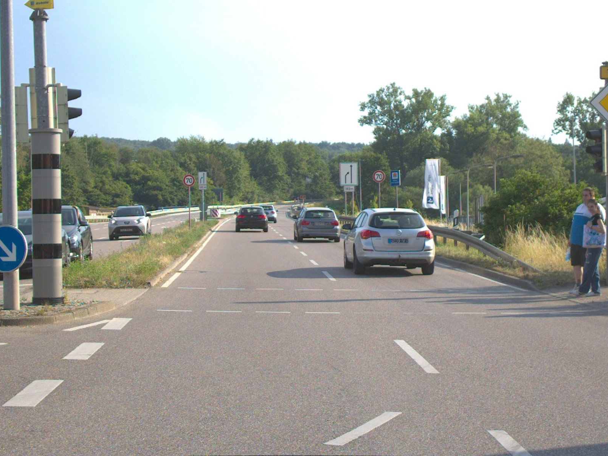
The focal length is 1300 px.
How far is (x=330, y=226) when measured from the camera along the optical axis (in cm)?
5191

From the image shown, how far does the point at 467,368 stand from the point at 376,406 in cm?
257

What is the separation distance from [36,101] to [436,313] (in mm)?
6451

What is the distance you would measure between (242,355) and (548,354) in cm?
313

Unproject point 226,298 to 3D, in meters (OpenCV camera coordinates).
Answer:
(-1.25, 1.13, 20.95)

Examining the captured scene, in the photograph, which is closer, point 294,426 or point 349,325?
point 294,426

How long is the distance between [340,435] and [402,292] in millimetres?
14648

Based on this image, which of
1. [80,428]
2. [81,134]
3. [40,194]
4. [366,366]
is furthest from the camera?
[81,134]

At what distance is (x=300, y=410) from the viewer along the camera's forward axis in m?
9.69

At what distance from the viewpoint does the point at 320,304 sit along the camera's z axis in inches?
779

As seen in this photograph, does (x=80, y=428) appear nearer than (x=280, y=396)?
Yes

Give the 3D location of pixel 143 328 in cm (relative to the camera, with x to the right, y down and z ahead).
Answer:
(-197, 122, 1591)

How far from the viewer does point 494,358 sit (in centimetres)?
1307

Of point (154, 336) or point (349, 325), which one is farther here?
point (349, 325)

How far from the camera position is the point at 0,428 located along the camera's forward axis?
28.8 ft

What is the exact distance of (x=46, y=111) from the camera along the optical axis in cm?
1901

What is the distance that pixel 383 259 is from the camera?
91.5 feet

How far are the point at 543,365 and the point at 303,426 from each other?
423cm

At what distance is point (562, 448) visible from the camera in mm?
8217

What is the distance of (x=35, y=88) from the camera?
61.2ft

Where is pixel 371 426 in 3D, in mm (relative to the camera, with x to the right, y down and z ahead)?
(465, 1367, 9054)

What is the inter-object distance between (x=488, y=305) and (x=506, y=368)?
311 inches

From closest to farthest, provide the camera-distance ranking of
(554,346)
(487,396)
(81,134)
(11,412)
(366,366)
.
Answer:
(11,412), (487,396), (366,366), (554,346), (81,134)
